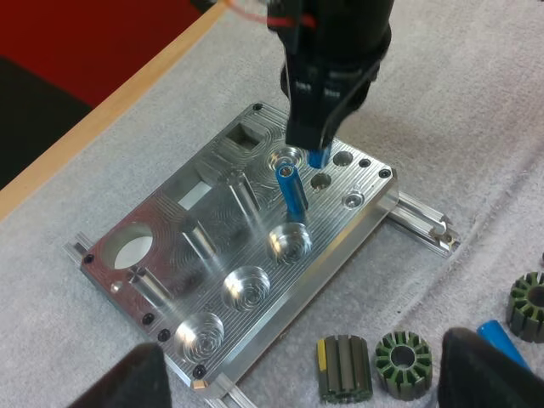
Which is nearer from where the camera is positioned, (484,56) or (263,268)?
(263,268)

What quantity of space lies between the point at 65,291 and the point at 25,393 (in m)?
0.098

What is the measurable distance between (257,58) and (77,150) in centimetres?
24.4

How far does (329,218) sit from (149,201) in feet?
0.559

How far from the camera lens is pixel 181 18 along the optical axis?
1.052 m

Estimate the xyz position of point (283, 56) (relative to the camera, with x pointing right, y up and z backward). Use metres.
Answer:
(0.001, 0.192, -0.636)

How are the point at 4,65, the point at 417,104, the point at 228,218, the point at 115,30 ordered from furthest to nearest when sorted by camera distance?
the point at 115,30 > the point at 4,65 > the point at 417,104 > the point at 228,218

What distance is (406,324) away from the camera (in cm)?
40.9

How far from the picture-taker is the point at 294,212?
0.425 meters

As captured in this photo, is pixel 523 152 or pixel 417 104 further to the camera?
pixel 417 104

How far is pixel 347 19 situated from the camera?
267 millimetres

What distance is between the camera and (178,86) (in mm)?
650

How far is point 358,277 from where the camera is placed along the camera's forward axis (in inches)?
17.36

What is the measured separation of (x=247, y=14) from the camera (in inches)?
27.49

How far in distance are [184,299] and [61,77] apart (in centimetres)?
67.5

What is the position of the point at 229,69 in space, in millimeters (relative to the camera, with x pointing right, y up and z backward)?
(-66, 179, -646)

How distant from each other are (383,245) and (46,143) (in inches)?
28.67

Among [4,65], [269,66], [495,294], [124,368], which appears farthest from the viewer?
[4,65]

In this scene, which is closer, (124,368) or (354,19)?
(124,368)

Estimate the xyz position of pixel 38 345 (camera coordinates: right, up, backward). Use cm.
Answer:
(-22.4, -12.1, -47.8)

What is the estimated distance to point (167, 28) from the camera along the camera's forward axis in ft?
3.412

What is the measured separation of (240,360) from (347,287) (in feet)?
0.367

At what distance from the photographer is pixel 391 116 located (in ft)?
1.768
